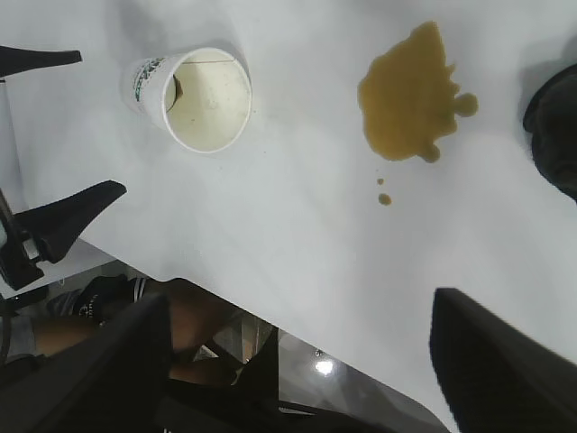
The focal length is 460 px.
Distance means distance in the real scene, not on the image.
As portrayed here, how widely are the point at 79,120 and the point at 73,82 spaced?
0.155 feet

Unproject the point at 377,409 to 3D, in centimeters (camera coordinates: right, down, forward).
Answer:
(9.2, 21.9, 50.2)

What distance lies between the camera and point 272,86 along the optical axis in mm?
397

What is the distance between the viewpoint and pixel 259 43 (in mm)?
396

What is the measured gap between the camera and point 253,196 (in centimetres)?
43.7

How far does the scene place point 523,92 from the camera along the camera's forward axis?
0.921 ft

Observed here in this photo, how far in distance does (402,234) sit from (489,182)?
0.07 metres

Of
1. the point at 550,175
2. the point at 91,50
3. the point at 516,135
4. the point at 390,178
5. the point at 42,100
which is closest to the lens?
the point at 550,175

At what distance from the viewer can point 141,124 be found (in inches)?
20.49

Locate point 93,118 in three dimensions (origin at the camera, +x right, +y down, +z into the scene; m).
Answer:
(-0.247, -0.109, 0.579)

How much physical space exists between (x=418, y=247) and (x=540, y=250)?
8.0 centimetres

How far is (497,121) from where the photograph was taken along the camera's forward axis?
0.29 metres

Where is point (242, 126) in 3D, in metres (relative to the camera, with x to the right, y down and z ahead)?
(-0.044, -0.072, 0.419)

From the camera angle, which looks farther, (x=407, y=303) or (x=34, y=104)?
(x=34, y=104)

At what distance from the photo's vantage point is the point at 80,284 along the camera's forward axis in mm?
1350

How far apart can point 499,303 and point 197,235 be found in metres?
0.31

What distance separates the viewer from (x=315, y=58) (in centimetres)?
36.5

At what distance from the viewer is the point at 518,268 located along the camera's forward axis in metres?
0.30

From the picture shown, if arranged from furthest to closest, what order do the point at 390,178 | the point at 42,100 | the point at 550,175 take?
the point at 42,100 > the point at 390,178 > the point at 550,175

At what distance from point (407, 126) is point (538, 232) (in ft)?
0.36

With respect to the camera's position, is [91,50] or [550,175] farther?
[91,50]

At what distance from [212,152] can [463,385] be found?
0.35 meters

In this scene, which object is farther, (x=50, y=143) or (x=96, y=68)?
(x=50, y=143)
